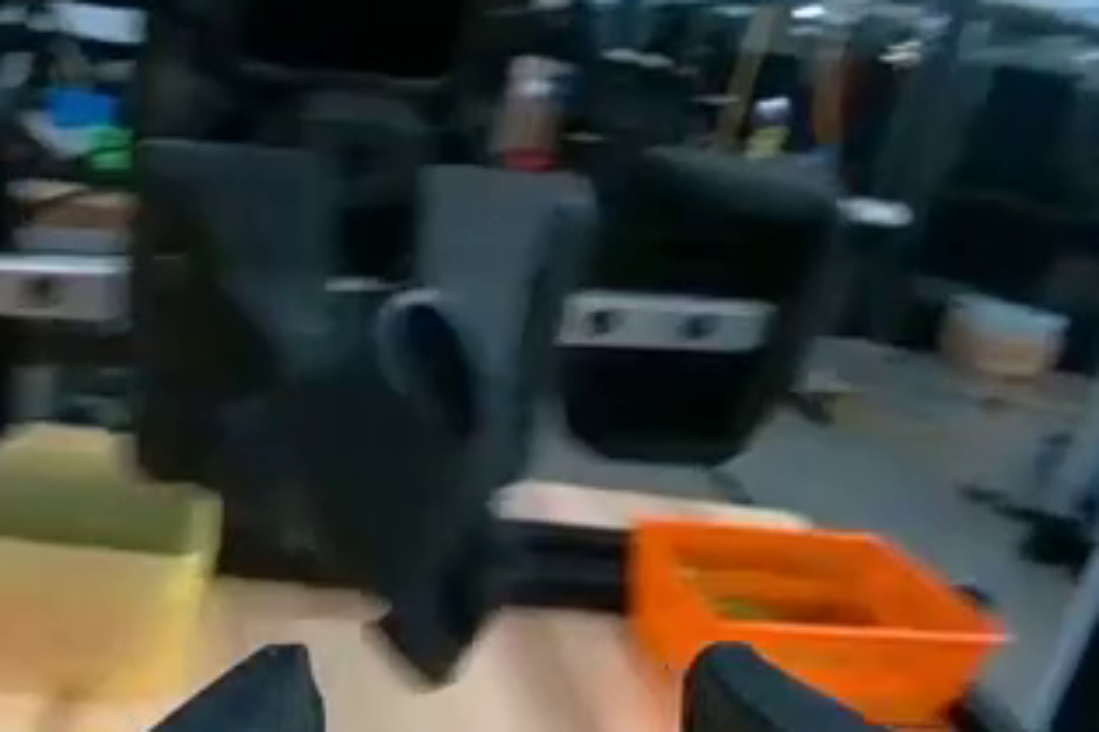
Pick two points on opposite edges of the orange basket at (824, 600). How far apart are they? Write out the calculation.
Physical size ≈ 16.5 cm
Edge pixels: (632, 575), (987, 653)
Size in pixels = sqrt((987 - 632)^2 + (653 - 575)^2) = 363 px
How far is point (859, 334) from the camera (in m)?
4.88
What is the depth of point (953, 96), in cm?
453.3
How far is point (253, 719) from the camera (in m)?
0.09
